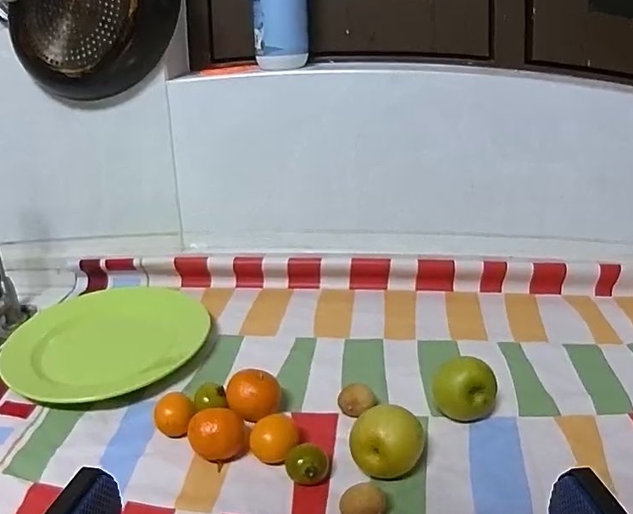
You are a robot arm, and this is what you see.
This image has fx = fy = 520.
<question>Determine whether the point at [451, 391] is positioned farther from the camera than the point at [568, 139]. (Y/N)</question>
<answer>N</answer>
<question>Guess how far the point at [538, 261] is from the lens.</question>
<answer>564 mm</answer>
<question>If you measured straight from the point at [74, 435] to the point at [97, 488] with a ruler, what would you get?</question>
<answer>323 mm</answer>
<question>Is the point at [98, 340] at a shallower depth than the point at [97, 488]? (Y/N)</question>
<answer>N</answer>
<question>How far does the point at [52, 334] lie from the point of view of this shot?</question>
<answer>505 mm</answer>
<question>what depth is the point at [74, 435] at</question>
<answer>366 mm</answer>
